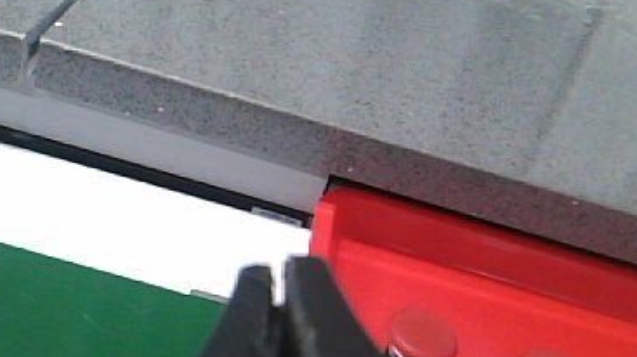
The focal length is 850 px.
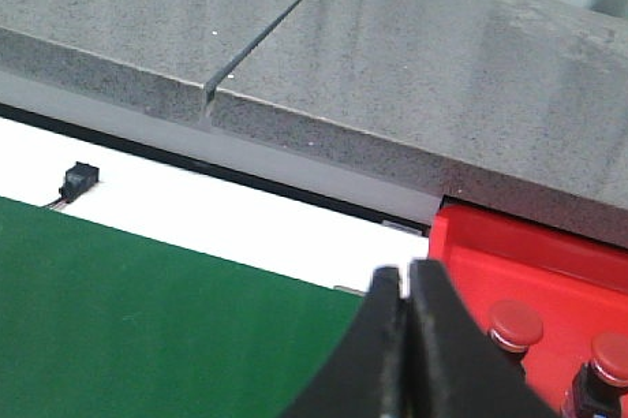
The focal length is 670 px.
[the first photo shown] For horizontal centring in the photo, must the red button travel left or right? Left
